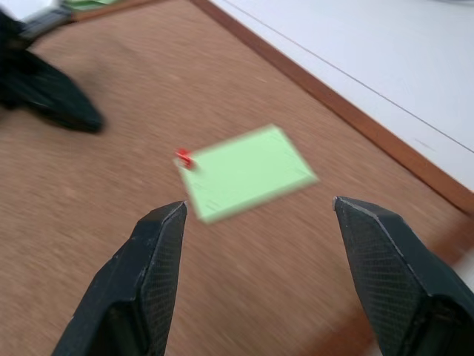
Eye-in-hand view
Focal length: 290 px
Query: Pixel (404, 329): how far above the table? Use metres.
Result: 0.09 m.
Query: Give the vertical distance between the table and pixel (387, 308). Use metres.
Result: 0.08 m.
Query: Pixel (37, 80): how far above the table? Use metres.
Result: 0.03 m.
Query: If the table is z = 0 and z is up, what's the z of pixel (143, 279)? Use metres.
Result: 0.09 m.
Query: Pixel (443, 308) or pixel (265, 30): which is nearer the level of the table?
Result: Pixel (265, 30).
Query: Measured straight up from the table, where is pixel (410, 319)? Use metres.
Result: 0.09 m.
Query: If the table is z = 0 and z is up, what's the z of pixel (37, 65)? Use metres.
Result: 0.04 m.
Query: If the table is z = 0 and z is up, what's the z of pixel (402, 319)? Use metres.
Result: 0.09 m.
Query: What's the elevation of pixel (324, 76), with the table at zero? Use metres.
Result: 0.00 m.
